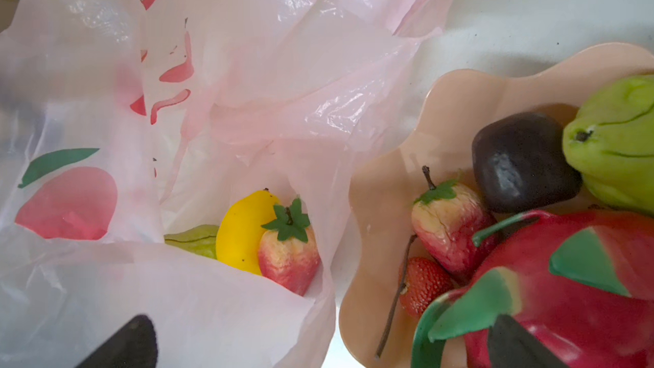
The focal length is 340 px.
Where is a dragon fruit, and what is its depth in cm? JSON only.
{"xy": [615, 297], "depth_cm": 14.0}
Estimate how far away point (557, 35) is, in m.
0.27
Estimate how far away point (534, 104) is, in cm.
23.8
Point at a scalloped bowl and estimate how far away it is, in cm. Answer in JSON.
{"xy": [381, 170], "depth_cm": 26.0}
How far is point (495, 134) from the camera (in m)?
0.21
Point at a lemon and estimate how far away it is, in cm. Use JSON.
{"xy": [239, 229], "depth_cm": 31.6}
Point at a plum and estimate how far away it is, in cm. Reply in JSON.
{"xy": [520, 162], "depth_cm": 20.2}
